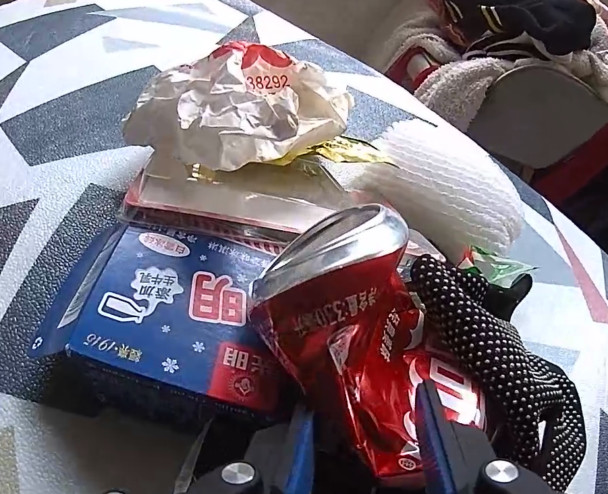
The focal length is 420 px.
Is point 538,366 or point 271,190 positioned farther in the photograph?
point 271,190

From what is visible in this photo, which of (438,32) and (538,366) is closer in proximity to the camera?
(538,366)

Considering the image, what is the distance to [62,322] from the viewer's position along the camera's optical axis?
129mm

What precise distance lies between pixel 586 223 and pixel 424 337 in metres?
1.104

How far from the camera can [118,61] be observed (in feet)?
1.027

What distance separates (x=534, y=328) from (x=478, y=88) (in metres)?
0.552

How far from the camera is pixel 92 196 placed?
0.692ft

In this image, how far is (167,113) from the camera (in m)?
0.173

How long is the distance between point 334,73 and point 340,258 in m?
0.378

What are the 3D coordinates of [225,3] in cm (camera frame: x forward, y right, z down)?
(48.9, -11.8, -33.0)

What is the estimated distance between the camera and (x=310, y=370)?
0.357 ft

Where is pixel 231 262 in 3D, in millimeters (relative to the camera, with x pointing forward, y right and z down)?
(161, -29, 6)

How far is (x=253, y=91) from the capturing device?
0.548ft

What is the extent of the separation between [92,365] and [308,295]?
0.246ft

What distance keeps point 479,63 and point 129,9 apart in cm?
59.9

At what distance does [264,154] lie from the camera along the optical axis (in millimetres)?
160

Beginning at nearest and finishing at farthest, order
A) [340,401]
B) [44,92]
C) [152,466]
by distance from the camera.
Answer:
[340,401] → [152,466] → [44,92]

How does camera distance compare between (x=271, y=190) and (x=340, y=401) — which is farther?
(x=271, y=190)

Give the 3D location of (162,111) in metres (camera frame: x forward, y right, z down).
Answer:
(0.176, -0.066, -0.062)

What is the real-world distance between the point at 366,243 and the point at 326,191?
91 millimetres

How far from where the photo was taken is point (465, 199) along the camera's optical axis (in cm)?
25.6

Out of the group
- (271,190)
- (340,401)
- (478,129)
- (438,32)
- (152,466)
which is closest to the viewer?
(340,401)

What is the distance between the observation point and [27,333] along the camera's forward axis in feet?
0.488
